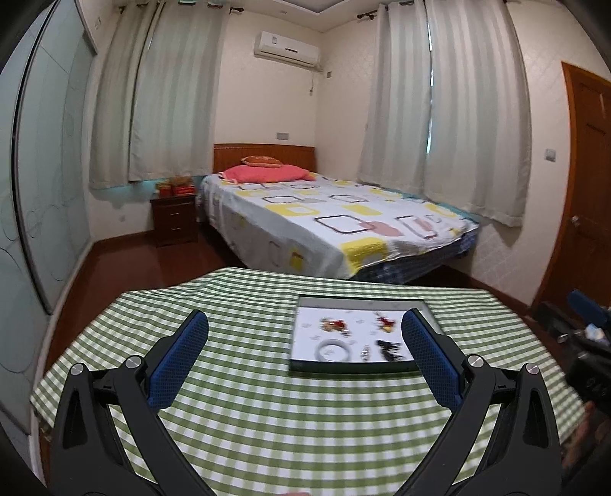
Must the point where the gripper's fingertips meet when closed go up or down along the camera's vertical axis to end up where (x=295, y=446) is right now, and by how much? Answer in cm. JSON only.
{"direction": "down", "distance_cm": 24.5}

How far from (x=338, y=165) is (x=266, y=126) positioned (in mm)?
1005

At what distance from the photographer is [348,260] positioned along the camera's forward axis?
2.453 ft

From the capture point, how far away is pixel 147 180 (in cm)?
188.6

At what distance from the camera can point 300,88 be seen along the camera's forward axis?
2.603 m

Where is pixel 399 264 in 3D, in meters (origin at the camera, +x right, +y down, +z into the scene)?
(0.394, 0.076, 0.943)

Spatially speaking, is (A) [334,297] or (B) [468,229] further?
(B) [468,229]

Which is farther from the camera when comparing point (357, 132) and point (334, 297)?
point (357, 132)

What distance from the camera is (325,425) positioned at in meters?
0.277

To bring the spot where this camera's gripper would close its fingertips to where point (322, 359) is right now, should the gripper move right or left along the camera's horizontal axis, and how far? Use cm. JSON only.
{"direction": "right", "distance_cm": 3.1}

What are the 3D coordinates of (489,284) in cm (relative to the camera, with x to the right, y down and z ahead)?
(149.0, 30.7, 147.3)

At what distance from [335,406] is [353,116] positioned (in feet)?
9.094

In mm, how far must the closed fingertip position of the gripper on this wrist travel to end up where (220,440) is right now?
288

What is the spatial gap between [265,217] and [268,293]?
0.591 metres

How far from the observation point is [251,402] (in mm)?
309

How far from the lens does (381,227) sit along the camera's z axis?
3.361 feet

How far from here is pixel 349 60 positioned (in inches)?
86.24

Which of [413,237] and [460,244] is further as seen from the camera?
[460,244]

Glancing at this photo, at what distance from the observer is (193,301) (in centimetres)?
53.8

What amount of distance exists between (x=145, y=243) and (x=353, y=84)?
291.4cm

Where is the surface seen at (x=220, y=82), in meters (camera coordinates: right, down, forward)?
(-0.952, -1.826, 2.040)

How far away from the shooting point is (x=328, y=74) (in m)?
2.522

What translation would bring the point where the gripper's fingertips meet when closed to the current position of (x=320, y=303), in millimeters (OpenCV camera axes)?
(36, 102, 431)

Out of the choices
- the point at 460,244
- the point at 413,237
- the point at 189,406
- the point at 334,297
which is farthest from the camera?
the point at 460,244

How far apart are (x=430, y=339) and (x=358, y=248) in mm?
706

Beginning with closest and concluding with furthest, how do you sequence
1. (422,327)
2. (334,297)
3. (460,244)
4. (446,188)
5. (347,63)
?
(422,327) < (334,297) < (460,244) < (446,188) < (347,63)

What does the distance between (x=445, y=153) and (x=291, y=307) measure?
5.860ft
